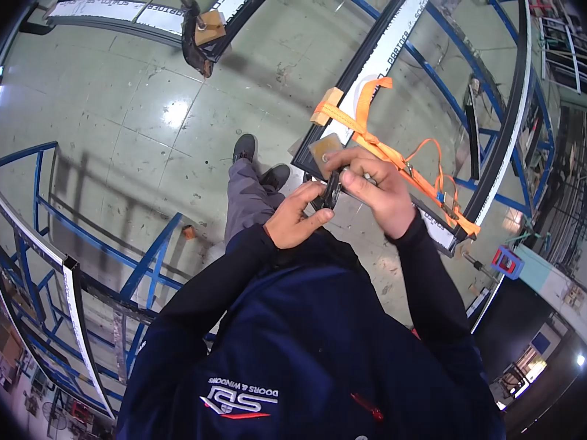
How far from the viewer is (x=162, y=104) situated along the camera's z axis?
0.99 meters

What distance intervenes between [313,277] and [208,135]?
3.561 ft

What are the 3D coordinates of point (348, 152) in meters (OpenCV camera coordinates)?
(0.071, -0.087, 0.276)

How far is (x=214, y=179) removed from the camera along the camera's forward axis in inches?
48.28

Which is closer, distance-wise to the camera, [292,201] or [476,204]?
[292,201]

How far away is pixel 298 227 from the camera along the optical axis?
361 mm

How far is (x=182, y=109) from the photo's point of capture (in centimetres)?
103.3

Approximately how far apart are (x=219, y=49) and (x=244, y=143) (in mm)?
781

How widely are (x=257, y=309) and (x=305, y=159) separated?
0.29 m

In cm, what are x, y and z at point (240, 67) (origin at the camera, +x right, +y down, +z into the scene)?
(-29.8, -83.5, 100.6)

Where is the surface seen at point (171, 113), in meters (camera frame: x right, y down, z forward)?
(-0.682, -0.591, 1.025)

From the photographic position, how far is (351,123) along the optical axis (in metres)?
0.41

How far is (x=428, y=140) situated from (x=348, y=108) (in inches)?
53.52

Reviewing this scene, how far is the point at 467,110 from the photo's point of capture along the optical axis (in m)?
1.08

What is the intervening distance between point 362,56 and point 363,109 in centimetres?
13.4

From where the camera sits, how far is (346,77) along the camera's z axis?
1.322 ft

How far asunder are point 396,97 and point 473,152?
0.71 metres

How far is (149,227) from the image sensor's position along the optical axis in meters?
1.27

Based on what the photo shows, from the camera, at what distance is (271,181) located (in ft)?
4.00
